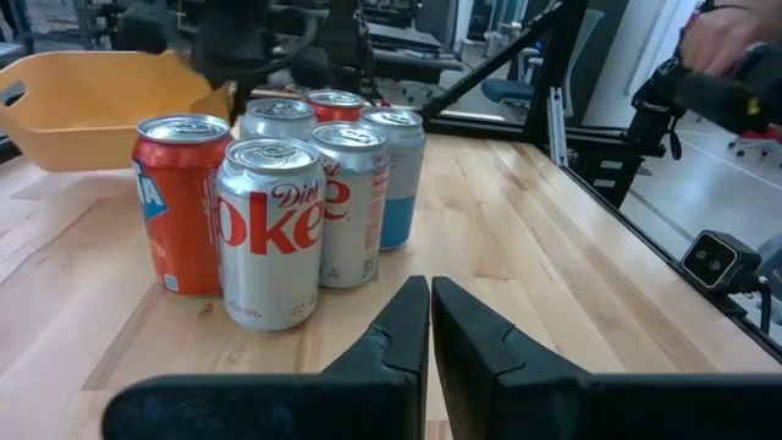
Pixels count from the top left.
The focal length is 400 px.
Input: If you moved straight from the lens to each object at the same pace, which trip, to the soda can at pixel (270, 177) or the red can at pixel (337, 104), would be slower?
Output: The red can
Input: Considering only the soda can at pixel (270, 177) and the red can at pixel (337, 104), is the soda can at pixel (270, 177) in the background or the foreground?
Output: The foreground
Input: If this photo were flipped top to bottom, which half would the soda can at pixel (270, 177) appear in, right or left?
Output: Left
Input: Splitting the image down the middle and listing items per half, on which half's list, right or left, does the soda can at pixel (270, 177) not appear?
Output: Right
